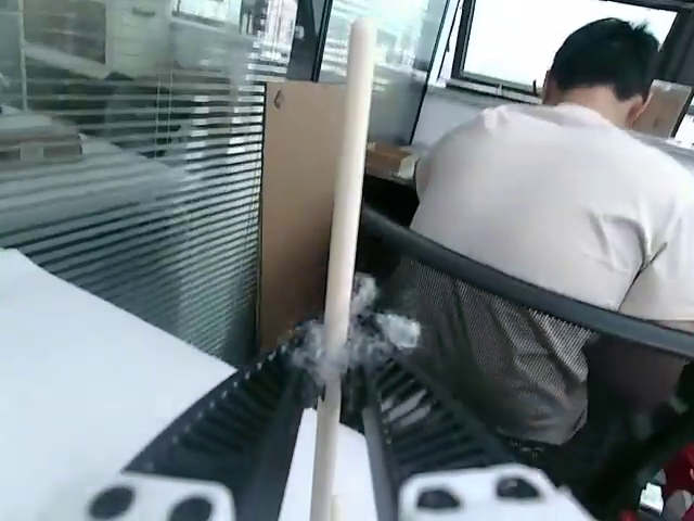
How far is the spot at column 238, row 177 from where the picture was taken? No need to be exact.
114 cm
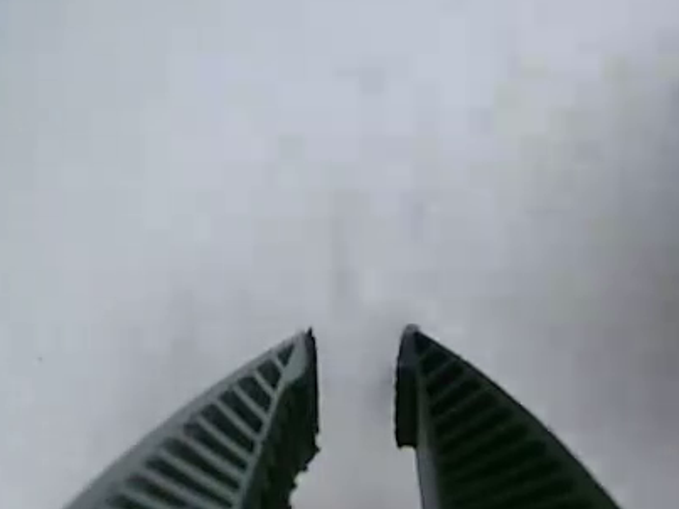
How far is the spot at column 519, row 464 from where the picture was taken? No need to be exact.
10 cm
